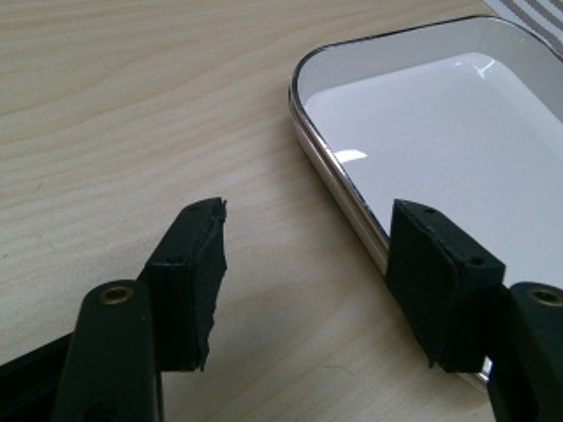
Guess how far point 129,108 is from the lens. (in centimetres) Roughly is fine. The depth is 16cm.
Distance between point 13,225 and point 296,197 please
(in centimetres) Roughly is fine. roughly 10cm
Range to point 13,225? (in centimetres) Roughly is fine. I'd estimate 13cm.
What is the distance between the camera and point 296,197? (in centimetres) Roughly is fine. The depth is 16cm.
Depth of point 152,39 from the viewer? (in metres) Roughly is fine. 0.18m, roughly.
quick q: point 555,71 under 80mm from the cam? no
